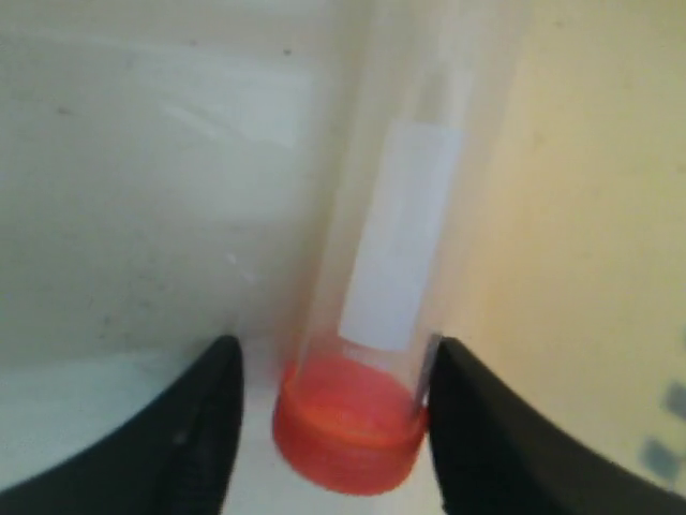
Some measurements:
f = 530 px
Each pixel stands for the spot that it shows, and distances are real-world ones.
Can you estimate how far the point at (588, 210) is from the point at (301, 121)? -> That's roughly 0.060 m.
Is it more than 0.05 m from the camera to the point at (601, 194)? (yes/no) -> Yes.
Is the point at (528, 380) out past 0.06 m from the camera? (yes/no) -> Yes.
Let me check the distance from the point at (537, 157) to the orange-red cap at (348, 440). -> Somewhere around 0.069 m.
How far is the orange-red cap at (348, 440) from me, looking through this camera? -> About 0.099 m.
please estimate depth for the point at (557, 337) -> Somewhere near 0.115 m.
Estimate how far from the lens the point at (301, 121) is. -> Depth: 0.108 m.
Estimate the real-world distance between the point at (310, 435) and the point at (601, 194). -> That's roughly 0.072 m.
